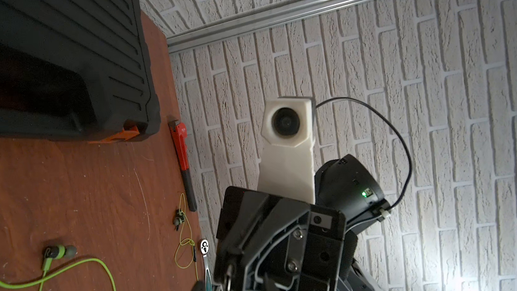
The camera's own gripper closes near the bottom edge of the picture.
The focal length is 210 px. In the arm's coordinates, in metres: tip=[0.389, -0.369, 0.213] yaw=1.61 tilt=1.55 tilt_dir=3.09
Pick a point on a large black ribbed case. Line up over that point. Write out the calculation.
Large black ribbed case: pixel (43, 61)
Where the gripper would land: left of the picture
Gap right in the picture ≈ -0.105 m (measured parallel to the ground, though from here the point appears right of the landing spot)
Gap up in the picture ≈ 0.109 m
Picture right, in the arm's axes = (cos(yaw), sin(yaw)) = (cos(1.61), sin(1.61)) = (-0.039, 0.999)
Picture up, in the arm's axes = (-sin(yaw), cos(yaw)) = (-0.999, -0.039)
Move = gap right · picture right + gap up · picture up = -0.105 · (-0.039, 0.999) + 0.109 · (-0.999, -0.039) = (-0.105, -0.109) m
Goal = tip + move = (0.389, -0.369) + (-0.105, -0.109) = (0.284, -0.478) m
Distance to move = √((-0.105)² + (-0.109)²) = 0.151 m
Lined up to begin with (within 0.02 m)? 0.151 ≥ 0.02, so no
